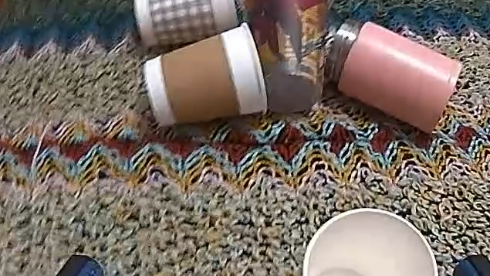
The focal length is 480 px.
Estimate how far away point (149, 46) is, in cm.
42.7
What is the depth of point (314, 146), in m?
0.37
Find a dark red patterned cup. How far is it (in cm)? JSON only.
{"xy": [288, 29], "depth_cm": 36.2}
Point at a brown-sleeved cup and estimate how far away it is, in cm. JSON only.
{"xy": [207, 76], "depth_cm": 34.0}
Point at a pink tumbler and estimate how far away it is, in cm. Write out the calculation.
Position in the image: (396, 76)
Opposite edges: (329, 44), (448, 99)
Apparent size = √((448 - 329)² + (99 - 44)²) = 131 px
Physical size ≈ 10.4 cm
Depth = focal length · physical size / apparent size = 480 · 10.4 / 131 = 38.1 cm
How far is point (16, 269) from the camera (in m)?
0.29
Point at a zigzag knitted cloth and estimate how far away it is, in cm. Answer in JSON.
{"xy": [241, 172], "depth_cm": 35.9}
